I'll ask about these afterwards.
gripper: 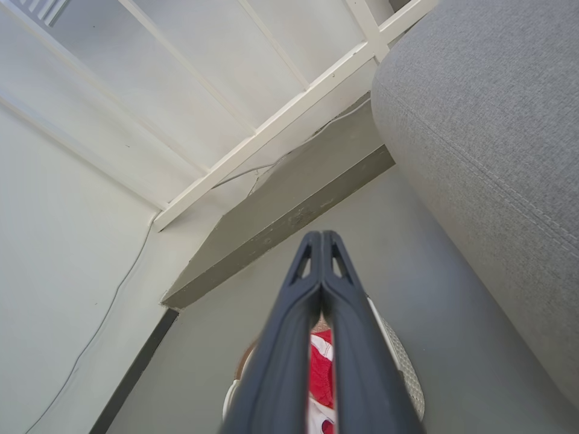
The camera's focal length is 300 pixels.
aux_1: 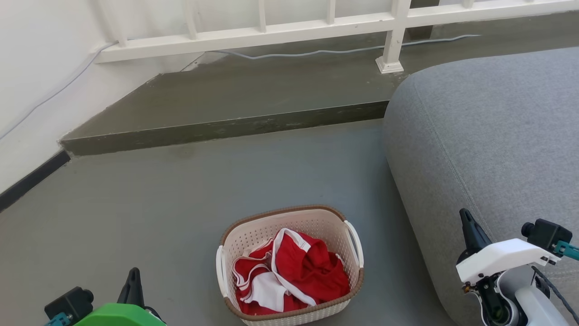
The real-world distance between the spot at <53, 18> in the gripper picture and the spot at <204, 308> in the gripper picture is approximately 87.9cm.
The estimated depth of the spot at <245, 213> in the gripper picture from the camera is 103.0cm.
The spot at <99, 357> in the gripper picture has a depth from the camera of 92.7cm.
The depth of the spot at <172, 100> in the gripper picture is 92.1cm.
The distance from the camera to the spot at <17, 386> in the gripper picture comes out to 80.7cm.
